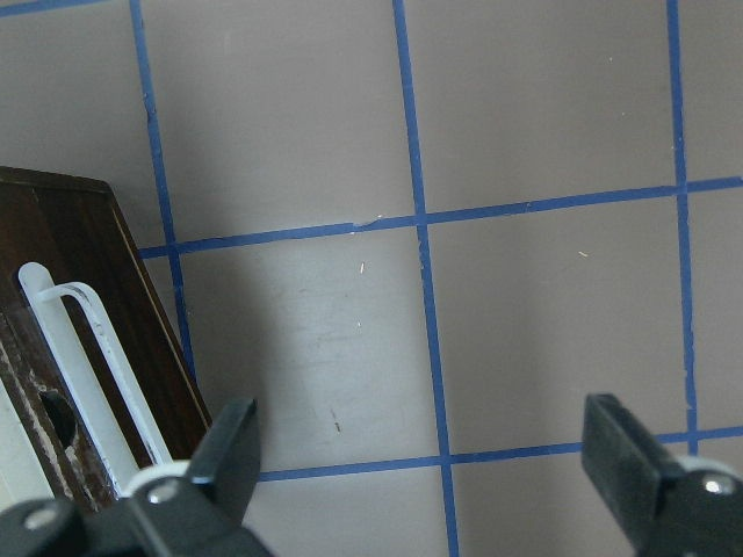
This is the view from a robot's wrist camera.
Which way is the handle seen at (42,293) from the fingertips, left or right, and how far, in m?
Left by 0.236 m.
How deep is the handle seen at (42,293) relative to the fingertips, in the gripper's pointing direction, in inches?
About 7.4 in.
